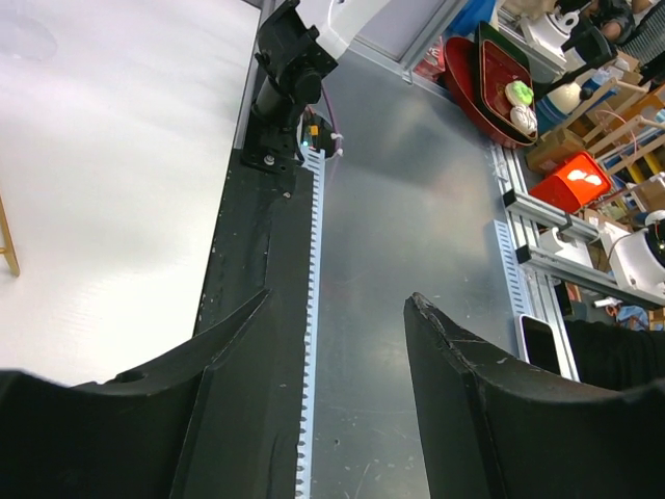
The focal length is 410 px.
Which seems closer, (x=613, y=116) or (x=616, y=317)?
(x=616, y=317)

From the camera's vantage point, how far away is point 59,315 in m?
0.340

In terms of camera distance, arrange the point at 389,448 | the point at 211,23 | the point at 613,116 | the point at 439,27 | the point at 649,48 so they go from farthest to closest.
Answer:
the point at 649,48
the point at 613,116
the point at 439,27
the point at 211,23
the point at 389,448

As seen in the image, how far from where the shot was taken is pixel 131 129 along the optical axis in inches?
17.88

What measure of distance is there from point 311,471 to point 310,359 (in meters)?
0.106

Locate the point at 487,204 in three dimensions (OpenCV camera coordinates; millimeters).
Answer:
(274, -84, 741)

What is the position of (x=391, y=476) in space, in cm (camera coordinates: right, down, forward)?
(5.5, 23.3, 41.5)

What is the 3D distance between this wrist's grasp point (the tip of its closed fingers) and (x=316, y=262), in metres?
0.344

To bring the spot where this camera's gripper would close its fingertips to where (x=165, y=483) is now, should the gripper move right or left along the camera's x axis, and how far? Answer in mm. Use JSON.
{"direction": "left", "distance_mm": 29}

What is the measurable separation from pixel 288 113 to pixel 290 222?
146mm

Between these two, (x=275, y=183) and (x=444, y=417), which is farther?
(x=275, y=183)

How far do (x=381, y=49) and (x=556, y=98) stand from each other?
2.037 meters

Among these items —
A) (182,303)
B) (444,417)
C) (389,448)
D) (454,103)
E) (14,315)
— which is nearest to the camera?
(444,417)

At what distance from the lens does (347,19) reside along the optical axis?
1.417 feet

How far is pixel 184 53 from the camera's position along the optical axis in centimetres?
54.7

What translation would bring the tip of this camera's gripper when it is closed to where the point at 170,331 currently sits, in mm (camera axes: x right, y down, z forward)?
(-157, 56, 229)

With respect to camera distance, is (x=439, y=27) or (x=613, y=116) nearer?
(x=439, y=27)

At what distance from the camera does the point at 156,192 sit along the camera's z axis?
43.4cm

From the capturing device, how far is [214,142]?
50.3cm

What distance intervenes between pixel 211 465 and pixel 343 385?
375 mm

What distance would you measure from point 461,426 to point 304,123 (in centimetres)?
57.5

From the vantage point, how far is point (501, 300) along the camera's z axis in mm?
633

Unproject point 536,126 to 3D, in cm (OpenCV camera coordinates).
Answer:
(45.3, -28.2, 91.8)

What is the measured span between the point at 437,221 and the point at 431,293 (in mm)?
136

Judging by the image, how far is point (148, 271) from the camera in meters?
0.392

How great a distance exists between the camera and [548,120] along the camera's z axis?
97.75 inches

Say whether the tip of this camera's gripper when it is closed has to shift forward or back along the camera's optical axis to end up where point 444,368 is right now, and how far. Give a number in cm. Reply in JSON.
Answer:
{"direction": "back", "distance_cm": 5.8}
